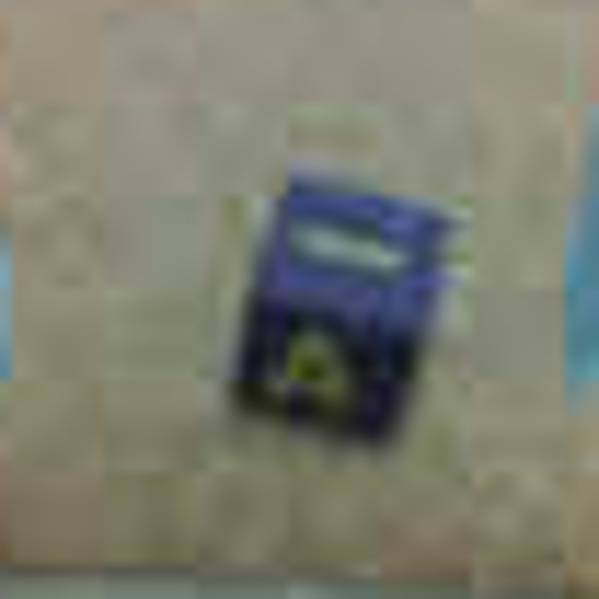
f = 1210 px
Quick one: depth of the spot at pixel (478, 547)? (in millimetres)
Approximately 235 mm.
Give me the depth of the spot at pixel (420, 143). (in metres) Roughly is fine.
Somewhere near 0.31 m.
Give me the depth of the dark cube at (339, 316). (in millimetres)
Roughly 226 mm.
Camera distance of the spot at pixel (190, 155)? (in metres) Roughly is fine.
Around 0.29 m.
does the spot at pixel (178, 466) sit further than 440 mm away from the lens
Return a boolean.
false
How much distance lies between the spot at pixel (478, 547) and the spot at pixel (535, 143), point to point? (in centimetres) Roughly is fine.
About 12 cm apart.
